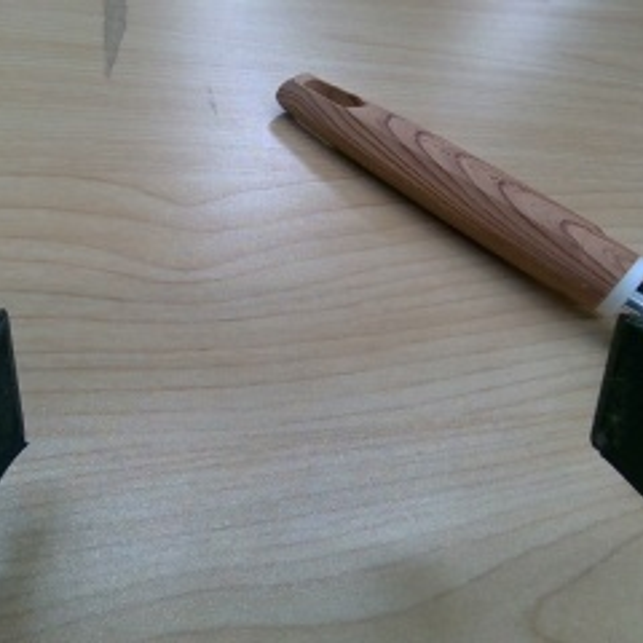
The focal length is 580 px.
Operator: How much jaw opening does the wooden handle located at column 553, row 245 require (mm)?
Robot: 19 mm
